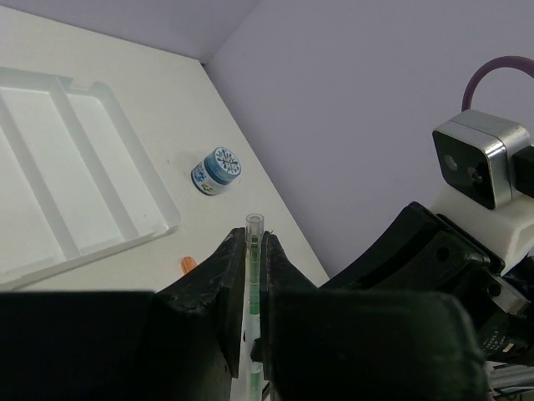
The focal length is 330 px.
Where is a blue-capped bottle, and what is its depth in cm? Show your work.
Pixel: (212, 175)
Opposite edges: (199, 189), (234, 154)
Size in pixels = √((234 - 199)² + (189 - 154)²) = 49 px
True size ≈ 9.1 cm
Distance = focal length · true size / size in pixels = 330 · 9.1 / 49 = 61.3 cm
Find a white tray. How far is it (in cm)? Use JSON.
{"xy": [86, 196], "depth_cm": 43.1}
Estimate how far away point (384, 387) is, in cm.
2.9
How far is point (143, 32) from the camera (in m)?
0.69
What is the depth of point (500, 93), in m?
0.60
